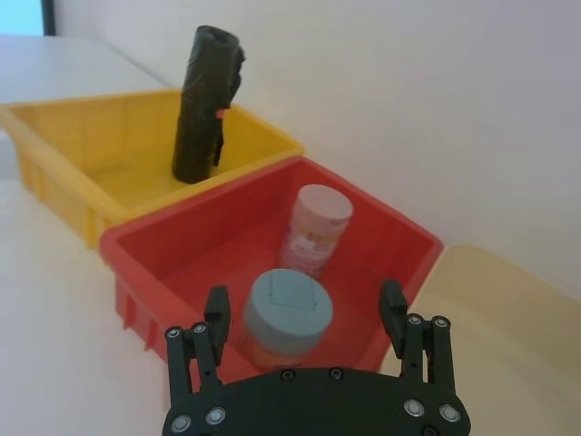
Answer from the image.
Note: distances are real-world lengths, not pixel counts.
<question>Measure how far point [566, 69] and point [311, 409] are from each other. Tell me briefly.</question>
<answer>Straight-line distance, point [566, 69] to point [311, 409]: 37.2 centimeters.</answer>
<question>Along the viewing direction, how far away is point [457, 305]? Answer in a sentence.</question>
<answer>In this image, the depth of point [457, 305] is roughly 36.1 centimeters.</answer>
<question>How much farther from the viewer is point [208, 202] than point [311, 409]? Answer in a sentence.</question>
<answer>From the camera, point [208, 202] is more distant than point [311, 409] by 17.8 centimeters.</answer>
<question>From the camera, how far is point [97, 341]? Tell me briefly.</question>
<answer>The distance between the lens and point [97, 341] is 23.8 centimeters.</answer>
